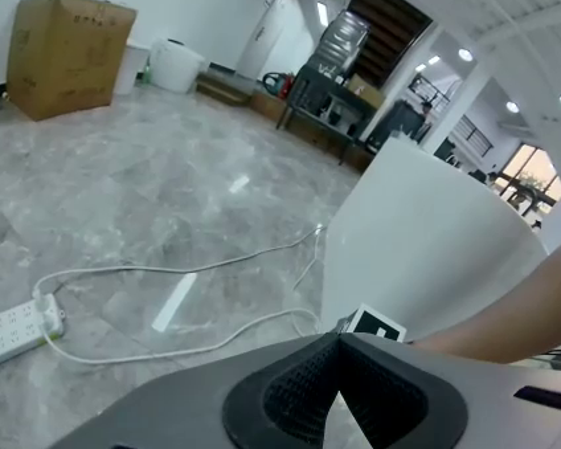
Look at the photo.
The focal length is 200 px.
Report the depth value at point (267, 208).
around 99.4 cm
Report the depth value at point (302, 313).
around 59.7 cm
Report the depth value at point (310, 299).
around 65.3 cm
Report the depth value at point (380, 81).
around 319.4 cm
